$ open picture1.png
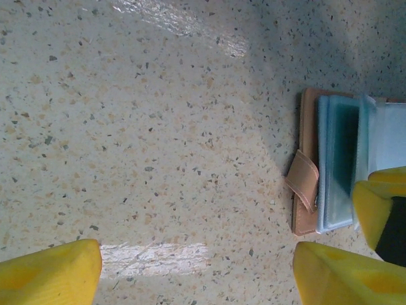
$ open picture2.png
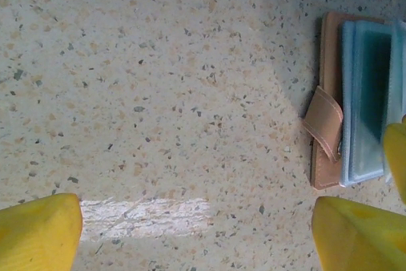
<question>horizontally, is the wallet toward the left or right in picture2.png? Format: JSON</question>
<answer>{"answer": "right"}</answer>
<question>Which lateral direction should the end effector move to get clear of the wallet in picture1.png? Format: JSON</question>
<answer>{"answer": "left"}</answer>
